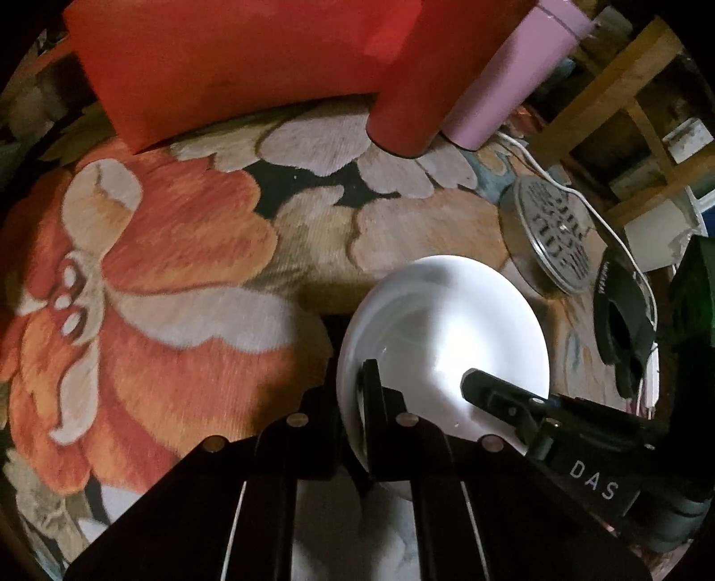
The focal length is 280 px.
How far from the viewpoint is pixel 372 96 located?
244mm

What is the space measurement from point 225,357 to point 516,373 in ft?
0.534

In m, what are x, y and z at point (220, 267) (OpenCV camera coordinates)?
(-0.086, -0.019, 0.157)

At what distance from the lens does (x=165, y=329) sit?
13.7cm

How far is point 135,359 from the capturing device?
4.97 inches

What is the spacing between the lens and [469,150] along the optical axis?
26.0 centimetres

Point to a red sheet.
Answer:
(223, 58)

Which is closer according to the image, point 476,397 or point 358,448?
point 358,448

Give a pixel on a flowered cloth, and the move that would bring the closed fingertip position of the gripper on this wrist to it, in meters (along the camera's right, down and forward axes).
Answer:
[170,277], offset (-0.119, -0.048, 0.015)

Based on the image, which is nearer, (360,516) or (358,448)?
(358,448)

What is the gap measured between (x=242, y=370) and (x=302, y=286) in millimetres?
64

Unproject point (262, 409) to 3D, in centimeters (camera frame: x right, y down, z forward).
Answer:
(-5.5, 6.4, 14.4)

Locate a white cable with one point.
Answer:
[578,195]

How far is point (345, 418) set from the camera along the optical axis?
0.285 feet

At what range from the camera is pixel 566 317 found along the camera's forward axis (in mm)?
242

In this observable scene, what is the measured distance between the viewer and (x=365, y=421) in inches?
3.25

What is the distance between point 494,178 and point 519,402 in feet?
0.837

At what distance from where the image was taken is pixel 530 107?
0.404 meters

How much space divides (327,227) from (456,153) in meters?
0.181

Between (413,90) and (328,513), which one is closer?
(328,513)

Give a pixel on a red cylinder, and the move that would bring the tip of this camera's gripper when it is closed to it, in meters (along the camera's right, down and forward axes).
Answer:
(411,90), offset (0.042, -0.192, 0.030)

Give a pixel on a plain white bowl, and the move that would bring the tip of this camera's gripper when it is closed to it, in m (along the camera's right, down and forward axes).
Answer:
(442, 330), offset (0.045, -0.017, 0.009)

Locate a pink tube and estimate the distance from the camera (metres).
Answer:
[510, 85], 0.164 metres
